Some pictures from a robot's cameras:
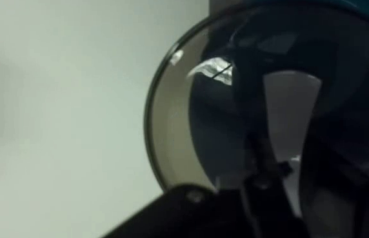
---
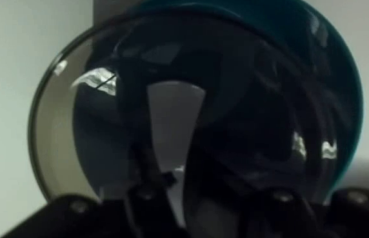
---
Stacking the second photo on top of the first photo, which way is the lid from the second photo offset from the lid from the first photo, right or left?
Left.
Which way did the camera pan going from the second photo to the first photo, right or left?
Left.
